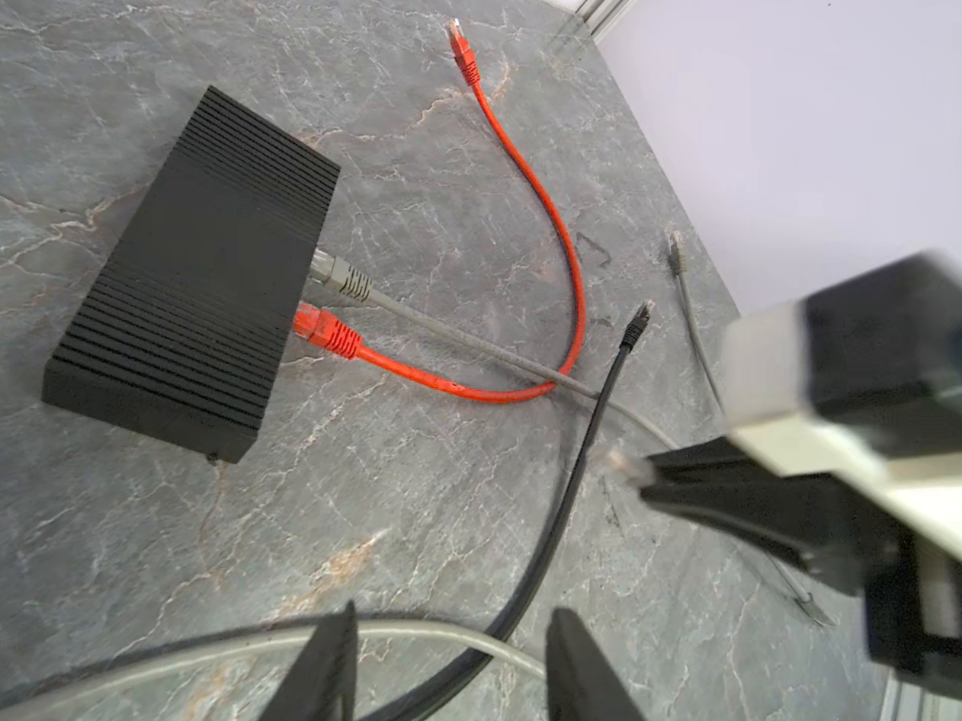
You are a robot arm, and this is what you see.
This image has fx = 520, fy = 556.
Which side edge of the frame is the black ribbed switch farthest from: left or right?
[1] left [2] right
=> 2
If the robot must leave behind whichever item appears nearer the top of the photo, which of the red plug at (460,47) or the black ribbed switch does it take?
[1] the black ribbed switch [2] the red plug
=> 1
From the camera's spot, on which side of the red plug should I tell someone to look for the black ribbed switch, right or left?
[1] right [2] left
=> 2
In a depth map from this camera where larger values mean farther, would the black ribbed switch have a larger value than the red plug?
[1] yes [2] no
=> 2
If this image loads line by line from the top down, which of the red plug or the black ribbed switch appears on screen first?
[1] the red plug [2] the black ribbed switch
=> 1
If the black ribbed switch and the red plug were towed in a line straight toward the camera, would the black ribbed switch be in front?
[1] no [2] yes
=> 2
